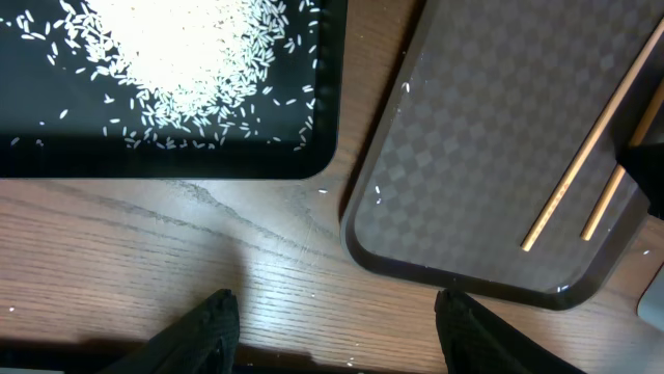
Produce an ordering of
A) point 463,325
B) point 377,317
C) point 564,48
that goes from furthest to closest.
point 377,317 > point 564,48 > point 463,325

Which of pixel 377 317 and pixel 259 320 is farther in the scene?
pixel 377 317

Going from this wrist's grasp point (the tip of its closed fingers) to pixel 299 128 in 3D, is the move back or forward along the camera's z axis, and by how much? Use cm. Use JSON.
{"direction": "forward", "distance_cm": 14.9}

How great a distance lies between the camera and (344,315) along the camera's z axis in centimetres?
31.2

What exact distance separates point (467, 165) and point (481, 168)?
0.015 meters

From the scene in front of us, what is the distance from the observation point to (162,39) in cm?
20.8

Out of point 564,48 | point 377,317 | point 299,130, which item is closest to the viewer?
point 299,130

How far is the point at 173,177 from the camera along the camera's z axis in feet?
0.690

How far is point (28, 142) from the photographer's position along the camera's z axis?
213mm

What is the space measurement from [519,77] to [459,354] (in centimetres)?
25.1

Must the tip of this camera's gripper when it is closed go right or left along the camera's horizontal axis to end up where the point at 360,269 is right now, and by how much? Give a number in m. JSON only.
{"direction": "right", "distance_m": 0.022}

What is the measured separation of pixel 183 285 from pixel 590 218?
38.2 centimetres

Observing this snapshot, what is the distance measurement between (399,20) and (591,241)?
296mm

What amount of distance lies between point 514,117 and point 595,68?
3.13 inches

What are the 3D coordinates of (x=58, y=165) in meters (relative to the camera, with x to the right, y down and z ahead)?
(-0.172, -0.014, 0.208)

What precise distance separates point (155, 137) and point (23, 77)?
78 millimetres

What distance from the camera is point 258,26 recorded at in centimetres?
21.7

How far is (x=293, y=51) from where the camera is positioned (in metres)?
0.226

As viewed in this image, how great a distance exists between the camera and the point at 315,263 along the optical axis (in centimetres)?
28.7

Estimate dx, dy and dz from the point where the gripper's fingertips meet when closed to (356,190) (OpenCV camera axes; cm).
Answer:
(1.8, -3.1, 16.7)

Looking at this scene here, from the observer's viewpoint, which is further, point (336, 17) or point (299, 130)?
point (299, 130)

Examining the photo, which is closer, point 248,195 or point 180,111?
point 180,111

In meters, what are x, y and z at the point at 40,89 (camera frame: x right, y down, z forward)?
(-0.180, -0.060, 0.205)

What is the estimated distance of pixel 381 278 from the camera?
1.005 feet

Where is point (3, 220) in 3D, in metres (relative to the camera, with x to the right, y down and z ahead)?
(-0.225, 0.022, 0.227)

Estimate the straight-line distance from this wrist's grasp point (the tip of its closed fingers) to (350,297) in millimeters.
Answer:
222

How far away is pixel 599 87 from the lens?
28.3cm
